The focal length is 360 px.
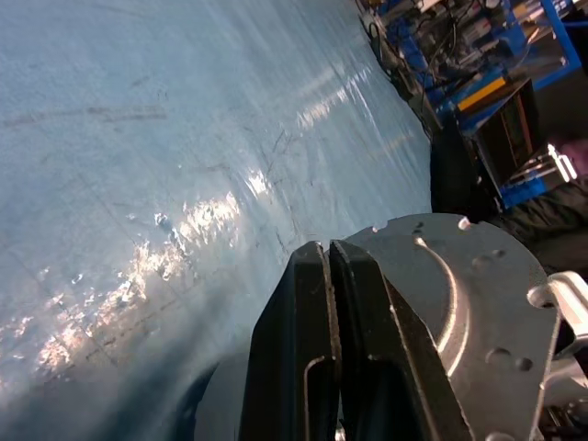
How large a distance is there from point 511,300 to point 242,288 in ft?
0.410

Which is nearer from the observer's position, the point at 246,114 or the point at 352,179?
the point at 246,114

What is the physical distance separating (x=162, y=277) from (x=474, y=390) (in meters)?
0.122

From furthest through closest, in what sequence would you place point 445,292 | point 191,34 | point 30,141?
point 191,34, point 30,141, point 445,292

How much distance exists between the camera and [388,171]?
1.683ft

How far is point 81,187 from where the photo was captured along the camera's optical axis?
142 mm

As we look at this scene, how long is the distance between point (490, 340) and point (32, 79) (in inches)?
7.44

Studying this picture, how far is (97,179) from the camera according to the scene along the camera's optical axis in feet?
0.489

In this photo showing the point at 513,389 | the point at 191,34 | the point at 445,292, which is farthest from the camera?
the point at 191,34

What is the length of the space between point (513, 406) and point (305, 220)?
0.655ft

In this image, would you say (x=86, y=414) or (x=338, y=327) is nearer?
(x=338, y=327)

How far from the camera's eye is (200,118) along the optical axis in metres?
0.224

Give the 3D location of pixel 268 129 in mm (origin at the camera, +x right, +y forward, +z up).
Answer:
(-20, 288, 72)

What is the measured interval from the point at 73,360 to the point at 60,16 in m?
0.158

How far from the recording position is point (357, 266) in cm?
8.0

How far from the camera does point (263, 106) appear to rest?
11.66 inches

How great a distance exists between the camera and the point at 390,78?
0.843 m

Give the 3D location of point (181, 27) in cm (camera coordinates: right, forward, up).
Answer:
(-7.9, 25.0, 13.4)

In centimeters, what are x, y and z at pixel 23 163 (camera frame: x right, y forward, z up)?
(-9.7, 12.8, 2.0)

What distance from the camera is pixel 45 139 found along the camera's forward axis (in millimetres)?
139

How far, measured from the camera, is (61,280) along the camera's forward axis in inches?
4.78
